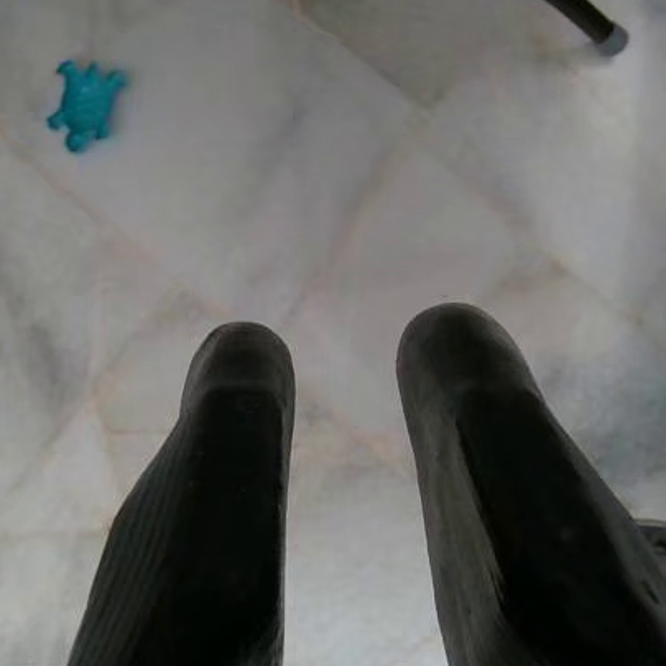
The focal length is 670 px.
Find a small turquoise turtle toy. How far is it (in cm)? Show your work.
Location: (86, 101)
Edge pixels: (77, 154), (94, 63)
Span in the image = sqrt((94 - 77)**2 + (154 - 63)**2) = 93 px
Physical span ~ 9.5 cm
Distance = focal length * physical span / span in the image = 670 * 9.5 / 93 = 68.4 cm
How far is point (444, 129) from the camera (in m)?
0.652
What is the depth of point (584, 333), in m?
0.631
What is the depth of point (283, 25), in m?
0.677
